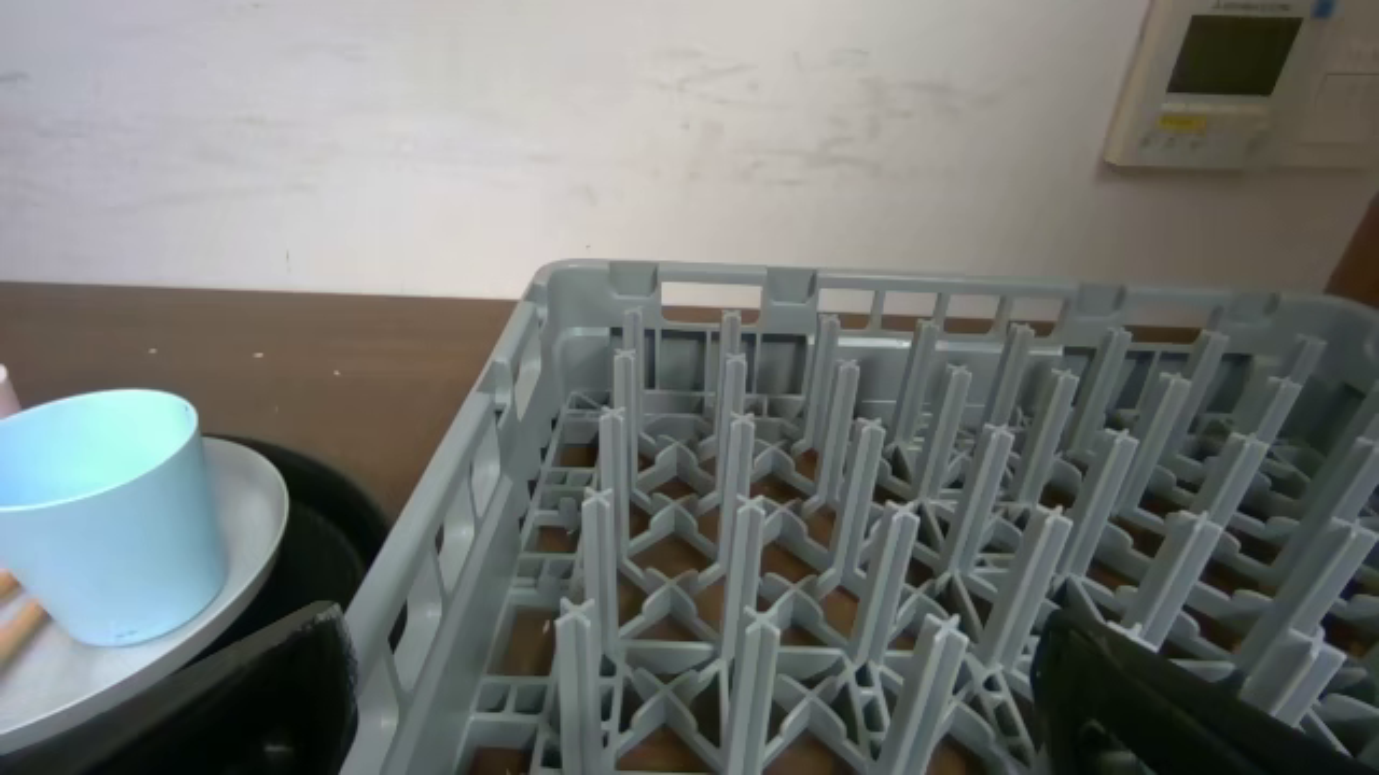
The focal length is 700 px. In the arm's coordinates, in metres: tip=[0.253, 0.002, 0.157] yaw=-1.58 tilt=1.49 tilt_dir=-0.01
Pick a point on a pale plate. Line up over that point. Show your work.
Pale plate: at (70, 679)
Spot straight below the gripper: below the image
Gap right in the image ≈ -0.235 m
Gap up in the image ≈ 0.113 m
Image right, in the arm's axes = (cos(yaw), sin(yaw)) = (cos(-1.58), sin(-1.58)) = (-0.009, -1.000)
Image up, in the arm's axes = (-sin(yaw), cos(yaw)) = (1.000, -0.009)
Move = gap right × image right + gap up × image up = -0.235 × (-0.009, -1.000) + 0.113 × (1.000, -0.009) = (0.115, 0.234) m
Goal = tip + move = (0.253, 0.002) + (0.115, 0.234) = (0.368, 0.236) m
Distance to move = √(0.115² + 0.234²) = 0.261 m
Lined up already (within 0.02 m)? 0.261 ≥ 0.02, so no
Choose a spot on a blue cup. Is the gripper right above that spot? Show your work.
Blue cup: at (113, 545)
Spot straight below the gripper: below the image
Gap right in the image ≈ -0.204 m
Gap up in the image ≈ 0.123 m
Image right, in the arm's axes = (cos(yaw), sin(yaw)) = (cos(-1.58), sin(-1.58)) = (-0.009, -1.000)
Image up, in the arm's axes = (-sin(yaw), cos(yaw)) = (1.000, -0.009)
Move = gap right × image right + gap up × image up = -0.204 × (-0.009, -1.000) + 0.123 × (1.000, -0.009) = (0.125, 0.203) m
Goal = tip + move = (0.253, 0.002) + (0.125, 0.203) = (0.378, 0.205) m
Distance to move = √(0.125² + 0.203²) = 0.238 m
Lined up (within 0.02 m)? 0.238 ≥ 0.02, so no
